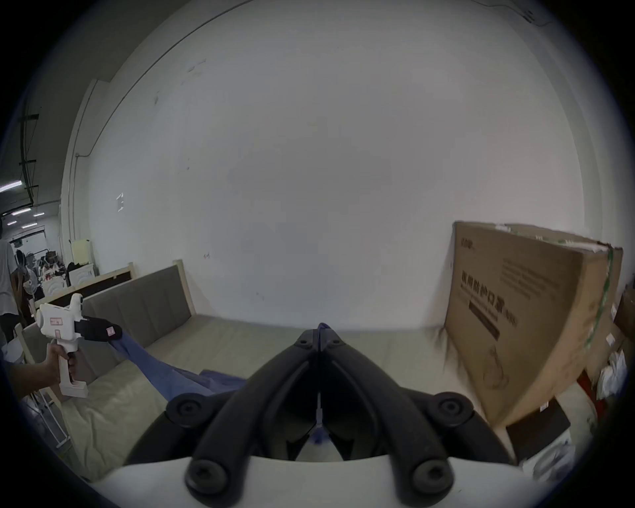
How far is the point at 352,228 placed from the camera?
75.7 cm

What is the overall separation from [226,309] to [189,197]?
0.701 meters

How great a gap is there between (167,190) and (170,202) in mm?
95

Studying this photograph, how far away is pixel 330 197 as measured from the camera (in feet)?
2.458

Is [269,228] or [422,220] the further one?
[269,228]

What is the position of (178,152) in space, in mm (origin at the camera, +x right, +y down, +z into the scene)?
(-896, -652, 871)

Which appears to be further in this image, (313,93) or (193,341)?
(193,341)

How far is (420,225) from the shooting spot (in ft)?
2.267

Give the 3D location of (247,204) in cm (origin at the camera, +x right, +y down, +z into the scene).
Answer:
(-33.5, -23.5, 83.7)

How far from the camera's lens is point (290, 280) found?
86.6 centimetres

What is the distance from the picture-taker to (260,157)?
0.773 m

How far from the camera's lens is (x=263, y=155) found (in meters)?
0.768

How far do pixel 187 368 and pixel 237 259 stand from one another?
582 mm

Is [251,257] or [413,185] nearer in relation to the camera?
[413,185]

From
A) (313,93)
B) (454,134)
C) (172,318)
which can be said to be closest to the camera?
(454,134)

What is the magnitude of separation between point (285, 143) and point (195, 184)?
0.580 m

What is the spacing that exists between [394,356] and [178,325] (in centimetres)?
120.7

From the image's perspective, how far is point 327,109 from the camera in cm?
66.2

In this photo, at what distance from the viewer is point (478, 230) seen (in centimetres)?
47.0

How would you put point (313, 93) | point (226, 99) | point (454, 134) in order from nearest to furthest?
point (454, 134), point (313, 93), point (226, 99)

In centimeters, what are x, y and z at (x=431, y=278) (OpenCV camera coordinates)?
(49.9, 10.8, 72.3)

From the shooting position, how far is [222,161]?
81.7cm

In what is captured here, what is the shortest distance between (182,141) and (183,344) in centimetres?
120.3
